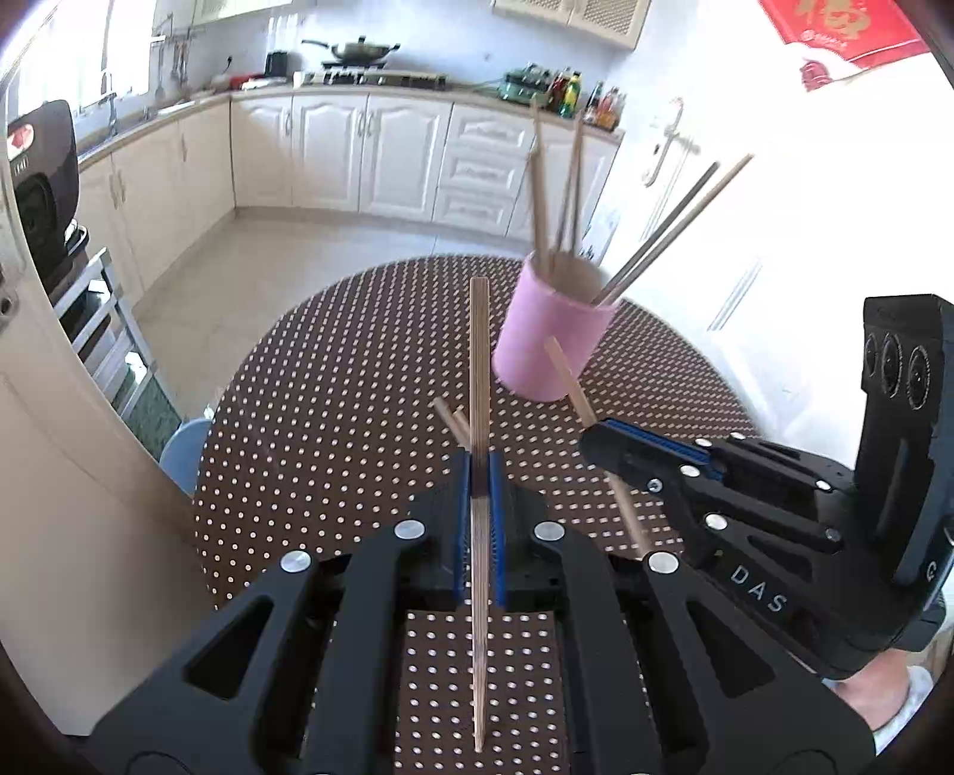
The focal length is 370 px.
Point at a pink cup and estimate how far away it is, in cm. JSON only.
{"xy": [541, 313], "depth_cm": 25.8}
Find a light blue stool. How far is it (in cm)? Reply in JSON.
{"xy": [180, 458], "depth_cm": 61.8}
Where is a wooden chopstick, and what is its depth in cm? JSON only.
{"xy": [611, 286], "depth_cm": 26.1}
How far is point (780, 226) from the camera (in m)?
0.394
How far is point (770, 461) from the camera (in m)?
0.118
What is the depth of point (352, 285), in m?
0.378
